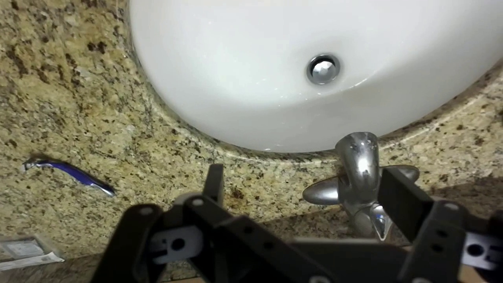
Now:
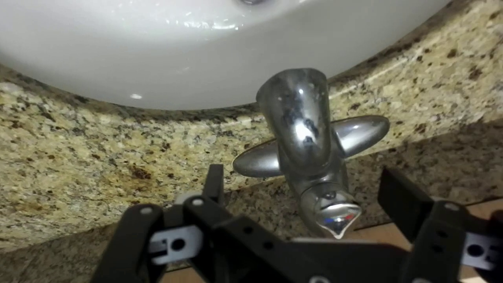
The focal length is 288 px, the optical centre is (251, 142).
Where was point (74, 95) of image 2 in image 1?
[213, 138]
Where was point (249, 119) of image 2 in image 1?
[319, 161]
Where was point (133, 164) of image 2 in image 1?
[235, 186]
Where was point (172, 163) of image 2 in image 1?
[261, 188]
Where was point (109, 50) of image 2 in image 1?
[240, 113]
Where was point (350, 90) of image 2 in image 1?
[390, 146]
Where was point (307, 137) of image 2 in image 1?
[365, 170]
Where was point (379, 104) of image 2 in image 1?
[410, 157]
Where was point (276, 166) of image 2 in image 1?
[336, 196]
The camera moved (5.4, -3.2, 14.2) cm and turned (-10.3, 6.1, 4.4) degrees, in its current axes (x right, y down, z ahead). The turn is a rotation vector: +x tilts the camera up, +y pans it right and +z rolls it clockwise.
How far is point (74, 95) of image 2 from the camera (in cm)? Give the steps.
In image 1: (213, 138)
Lens distortion: small
Corrected for the turn = (213, 138) rotated by (10.3, -6.1, -4.4) degrees = (178, 89)
Parallax in x = 178 - 74 = 104 px
Pixels from centre = 178 - 251 = -73 px
Depth = (focal length * move right - pixels from centre * move ahead) / parallax = (288 * 5.4 - (-73) * 14.2) / 104 = (1555.2 - (-1036.6)) / 104 = 2591.8 / 104 = 24.9 cm
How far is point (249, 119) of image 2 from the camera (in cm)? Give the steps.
In image 1: (319, 161)
Lens distortion: small
Corrected for the turn = (319, 161) rotated by (10.3, -6.1, -4.4) degrees = (287, 105)
Parallax in x = 287 - 249 = 38 px
Pixels from centre = 287 - 251 = 36 px
Depth = (focal length * move right - pixels from centre * move ahead) / parallax = (288 * 5.4 - 36 * 14.2) / 38 = (1555.2 - 511.2) / 38 = 1044 / 38 = 27.5 cm
